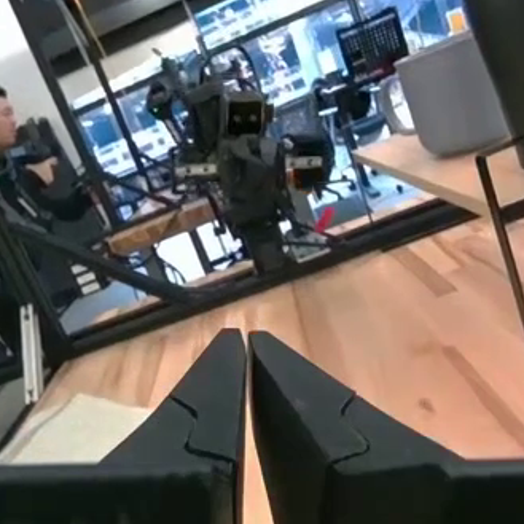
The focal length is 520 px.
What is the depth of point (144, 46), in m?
4.850
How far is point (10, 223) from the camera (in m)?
0.756
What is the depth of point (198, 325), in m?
0.725
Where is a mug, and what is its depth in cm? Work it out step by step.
Pixel: (449, 91)
Edges: (419, 51), (459, 153)
Apparent size = sqrt((459 - 419)^2 + (153 - 51)^2) = 110 px
Actual size ≈ 9.1 cm
Depth = focal length * actual size / apparent size = 520 * 9.1 / 110 = 43.0 cm
